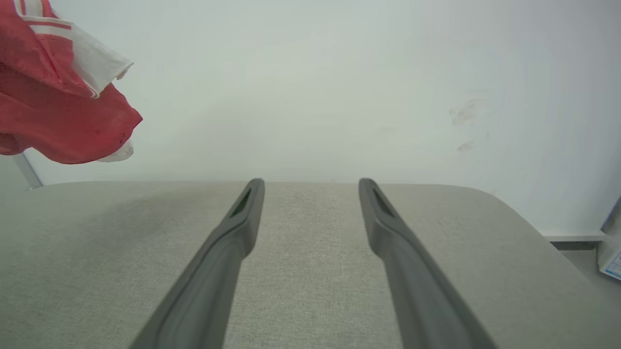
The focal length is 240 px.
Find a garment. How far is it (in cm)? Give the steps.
Pixel: (58, 107)
Edges: (71, 22), (71, 164)
Apparent span = 164 - 22 = 142 px
Physical span ≈ 15.1 cm
Distance = focal length * physical span / apparent span = 240 * 15.1 / 142 = 25.5 cm
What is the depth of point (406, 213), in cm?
39.7
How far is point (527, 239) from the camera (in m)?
0.35
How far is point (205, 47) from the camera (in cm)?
57.0
